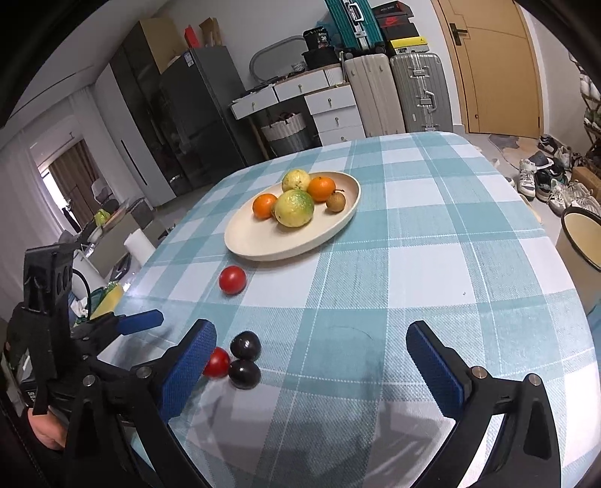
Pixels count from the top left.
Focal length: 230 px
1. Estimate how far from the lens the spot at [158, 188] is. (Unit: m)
about 2.605 m
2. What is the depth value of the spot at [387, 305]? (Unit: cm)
about 19.0 cm
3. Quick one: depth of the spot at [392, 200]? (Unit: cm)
about 29.9 cm
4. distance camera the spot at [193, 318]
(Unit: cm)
about 25.8 cm
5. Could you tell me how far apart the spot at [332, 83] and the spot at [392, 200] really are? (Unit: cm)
about 156.8 cm
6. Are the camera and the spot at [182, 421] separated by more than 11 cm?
yes
